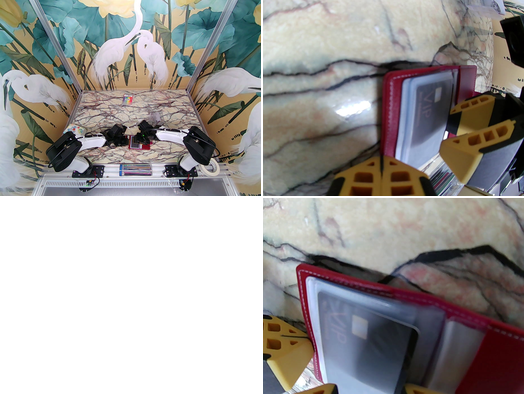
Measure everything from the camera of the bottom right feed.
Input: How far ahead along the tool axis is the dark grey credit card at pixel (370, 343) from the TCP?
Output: Around 0.5 cm forward.
